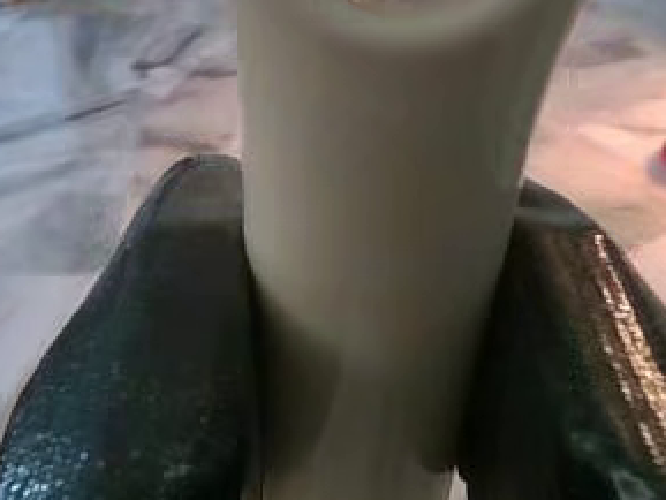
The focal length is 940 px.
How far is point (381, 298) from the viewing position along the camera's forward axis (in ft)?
0.229

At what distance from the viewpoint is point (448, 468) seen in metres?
0.093

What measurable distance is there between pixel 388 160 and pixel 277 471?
3.4cm

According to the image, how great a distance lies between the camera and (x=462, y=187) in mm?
65

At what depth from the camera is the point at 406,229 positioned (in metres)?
0.066

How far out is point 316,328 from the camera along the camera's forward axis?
0.237ft

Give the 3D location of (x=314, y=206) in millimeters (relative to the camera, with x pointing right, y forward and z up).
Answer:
(-1, 66, 3)

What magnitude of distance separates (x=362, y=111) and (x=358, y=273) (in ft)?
0.043

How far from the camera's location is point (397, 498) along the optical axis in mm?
89

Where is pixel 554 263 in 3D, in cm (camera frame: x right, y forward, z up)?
(1.8, 7.7, -0.1)

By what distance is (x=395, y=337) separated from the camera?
73 millimetres

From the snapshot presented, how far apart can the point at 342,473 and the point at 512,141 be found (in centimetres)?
3.4

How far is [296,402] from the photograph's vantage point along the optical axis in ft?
0.255

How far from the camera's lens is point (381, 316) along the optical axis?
71 millimetres

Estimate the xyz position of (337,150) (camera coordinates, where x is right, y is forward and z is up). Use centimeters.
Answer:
(0.0, 6.3, 0.7)

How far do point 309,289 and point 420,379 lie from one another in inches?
0.53
